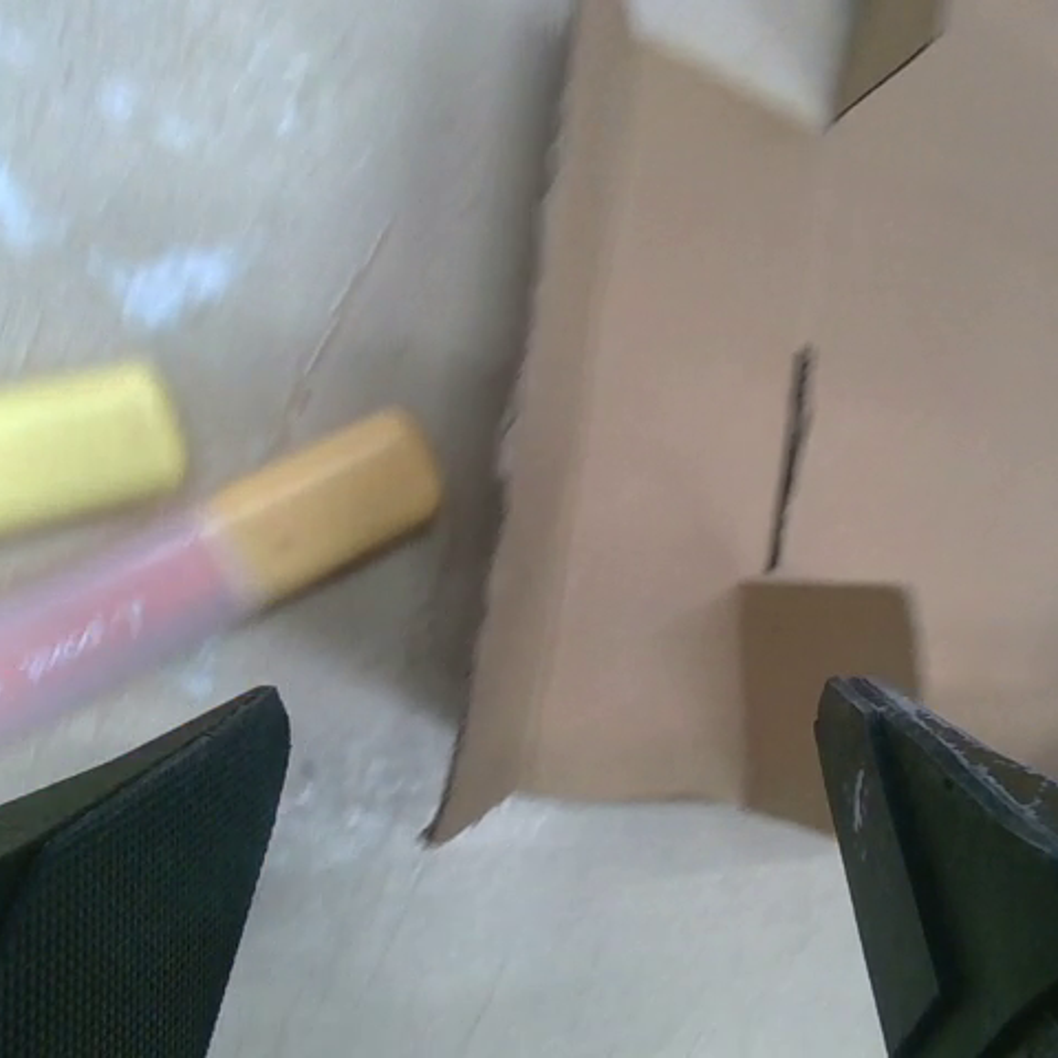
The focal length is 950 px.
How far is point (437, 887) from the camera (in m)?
0.22
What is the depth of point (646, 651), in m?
0.24
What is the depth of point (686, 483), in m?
0.24
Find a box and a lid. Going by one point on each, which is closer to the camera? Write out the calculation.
Box: at (924, 320), depth ~ 28.4 cm
Lid: at (16, 457), depth ~ 15.4 cm
Compare the depths: 15.4 < 28.4
Closer: lid
